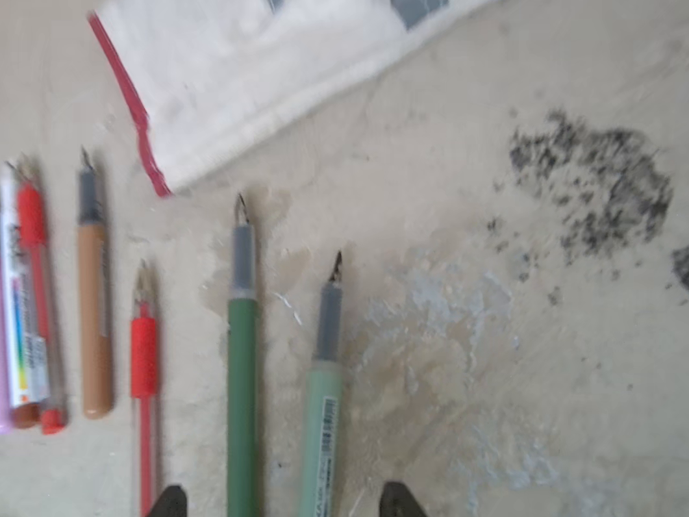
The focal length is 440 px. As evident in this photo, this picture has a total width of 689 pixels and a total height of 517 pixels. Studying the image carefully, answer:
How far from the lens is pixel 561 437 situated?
14.9 centimetres

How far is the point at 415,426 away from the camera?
0.15 metres

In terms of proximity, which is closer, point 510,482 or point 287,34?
point 510,482

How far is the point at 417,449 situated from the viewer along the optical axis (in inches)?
5.98

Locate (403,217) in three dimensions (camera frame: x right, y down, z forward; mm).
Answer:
(22, -15, 180)

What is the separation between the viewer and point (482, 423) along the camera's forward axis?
0.501 ft

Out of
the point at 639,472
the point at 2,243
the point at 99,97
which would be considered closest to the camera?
the point at 639,472

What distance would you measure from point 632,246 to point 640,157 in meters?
0.03

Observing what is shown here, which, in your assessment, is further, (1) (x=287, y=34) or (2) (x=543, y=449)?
(1) (x=287, y=34)

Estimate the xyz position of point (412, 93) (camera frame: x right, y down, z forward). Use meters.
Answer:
(0.028, -0.067, 0.199)

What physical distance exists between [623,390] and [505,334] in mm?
36

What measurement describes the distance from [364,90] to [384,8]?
3.2 centimetres

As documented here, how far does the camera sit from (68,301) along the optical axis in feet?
0.60

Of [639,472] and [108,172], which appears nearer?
[639,472]

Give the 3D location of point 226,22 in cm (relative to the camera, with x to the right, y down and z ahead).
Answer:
(-6.0, -11.2, 21.5)

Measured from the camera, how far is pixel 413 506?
8.4cm

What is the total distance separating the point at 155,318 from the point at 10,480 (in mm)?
85

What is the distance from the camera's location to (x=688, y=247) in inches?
6.51

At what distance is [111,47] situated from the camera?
0.731 feet

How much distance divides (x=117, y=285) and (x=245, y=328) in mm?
69

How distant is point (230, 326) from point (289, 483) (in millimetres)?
56

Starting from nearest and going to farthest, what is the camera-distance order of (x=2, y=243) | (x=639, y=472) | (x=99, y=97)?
1. (x=639, y=472)
2. (x=2, y=243)
3. (x=99, y=97)

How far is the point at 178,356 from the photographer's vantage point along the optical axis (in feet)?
0.56
